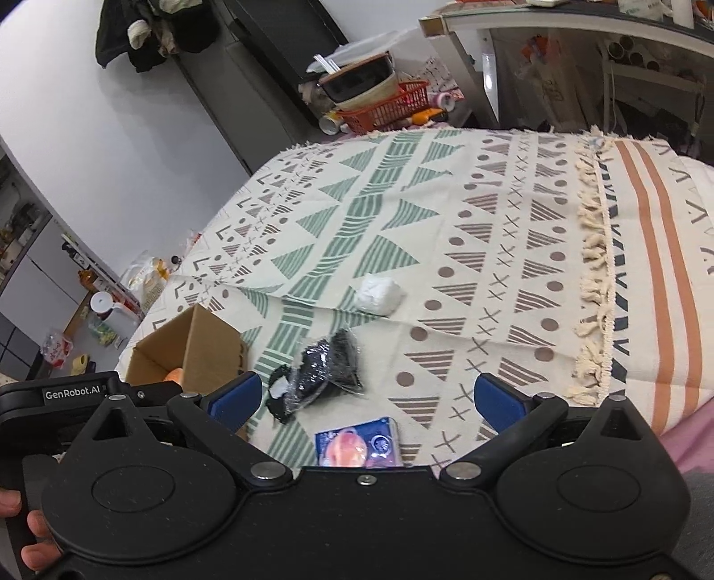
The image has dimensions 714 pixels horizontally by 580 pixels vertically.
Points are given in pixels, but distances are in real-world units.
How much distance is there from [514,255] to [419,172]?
8.72 inches

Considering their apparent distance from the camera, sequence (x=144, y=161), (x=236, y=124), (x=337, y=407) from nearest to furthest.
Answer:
(x=337, y=407) < (x=144, y=161) < (x=236, y=124)

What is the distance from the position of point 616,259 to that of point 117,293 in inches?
73.84

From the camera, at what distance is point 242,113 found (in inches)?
54.22

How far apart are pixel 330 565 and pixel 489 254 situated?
36.4 centimetres

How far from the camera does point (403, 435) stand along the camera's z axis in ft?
0.90

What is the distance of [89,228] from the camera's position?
3.460 feet

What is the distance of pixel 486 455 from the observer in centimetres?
6.1

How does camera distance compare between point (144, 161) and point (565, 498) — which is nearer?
point (565, 498)

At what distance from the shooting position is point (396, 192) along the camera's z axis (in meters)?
0.48

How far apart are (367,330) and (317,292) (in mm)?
91

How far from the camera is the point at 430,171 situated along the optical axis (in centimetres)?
47.6

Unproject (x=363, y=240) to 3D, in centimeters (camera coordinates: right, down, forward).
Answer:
(-0.5, -7.2, 44.3)

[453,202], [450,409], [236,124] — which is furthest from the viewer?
[236,124]

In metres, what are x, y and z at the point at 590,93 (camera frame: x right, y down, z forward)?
(0.550, -0.492, 0.570)

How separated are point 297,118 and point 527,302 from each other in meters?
0.79

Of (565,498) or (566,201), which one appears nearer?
(565,498)

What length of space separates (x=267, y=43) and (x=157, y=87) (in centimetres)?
100.7

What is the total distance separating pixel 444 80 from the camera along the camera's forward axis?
79.2 centimetres

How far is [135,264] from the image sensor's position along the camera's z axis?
3.951 ft

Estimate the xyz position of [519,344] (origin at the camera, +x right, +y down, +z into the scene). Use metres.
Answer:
(0.134, 0.045, 0.270)

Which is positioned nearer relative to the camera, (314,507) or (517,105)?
(314,507)

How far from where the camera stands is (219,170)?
1584mm
